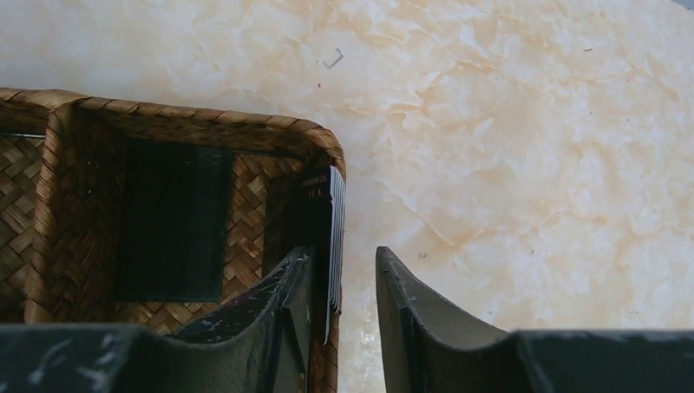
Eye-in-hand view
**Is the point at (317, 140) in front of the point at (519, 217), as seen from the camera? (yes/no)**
Yes

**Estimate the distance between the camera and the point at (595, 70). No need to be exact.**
298 mm

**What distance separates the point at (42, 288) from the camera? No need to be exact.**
127 mm

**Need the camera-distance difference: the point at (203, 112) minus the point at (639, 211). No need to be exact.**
-145 mm

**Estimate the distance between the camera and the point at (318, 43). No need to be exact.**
244 mm

